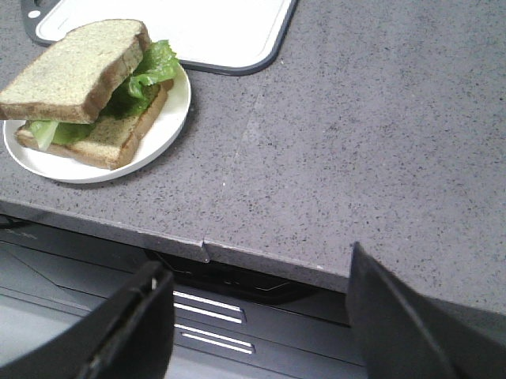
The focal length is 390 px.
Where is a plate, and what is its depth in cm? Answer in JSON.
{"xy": [67, 170], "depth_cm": 36.4}
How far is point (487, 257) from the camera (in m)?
0.30
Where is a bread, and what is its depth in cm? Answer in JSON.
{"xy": [69, 83], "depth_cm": 33.5}
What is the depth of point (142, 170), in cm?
36.3
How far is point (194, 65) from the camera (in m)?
0.43
